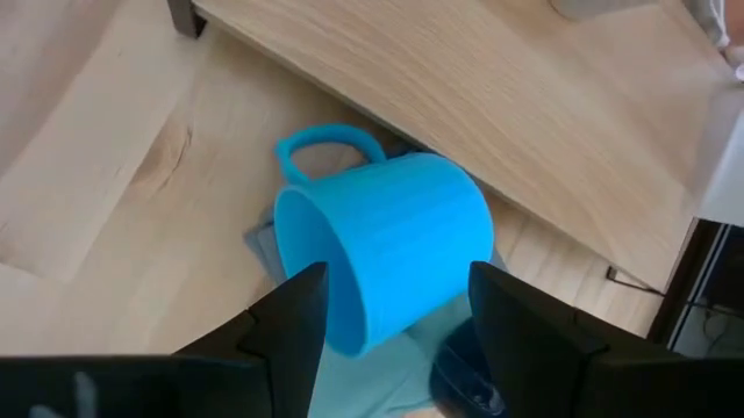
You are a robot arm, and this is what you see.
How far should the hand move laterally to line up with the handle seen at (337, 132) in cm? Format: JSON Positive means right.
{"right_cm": -3.0}

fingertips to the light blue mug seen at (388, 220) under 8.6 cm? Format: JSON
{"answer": true}

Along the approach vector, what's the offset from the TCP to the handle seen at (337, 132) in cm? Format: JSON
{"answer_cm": 13.5}

